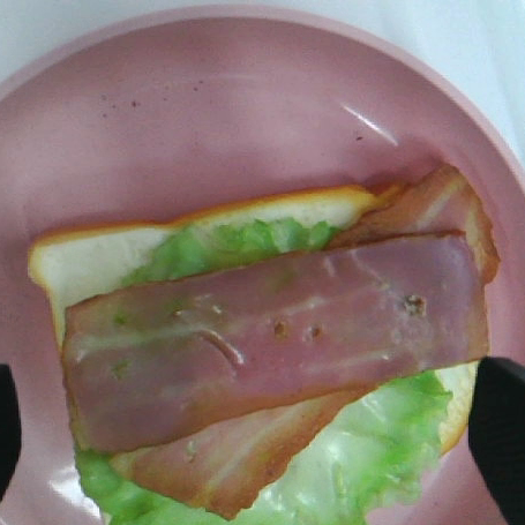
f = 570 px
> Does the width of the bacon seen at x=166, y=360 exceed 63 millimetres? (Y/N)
N
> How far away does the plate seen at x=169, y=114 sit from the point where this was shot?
I'd estimate 17.3 centimetres.
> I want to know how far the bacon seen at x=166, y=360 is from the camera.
Roughly 15.5 centimetres.
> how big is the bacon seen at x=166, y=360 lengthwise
It measures roughly 12.6 centimetres.
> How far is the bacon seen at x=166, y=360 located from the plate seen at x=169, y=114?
That's roughly 7.3 centimetres.
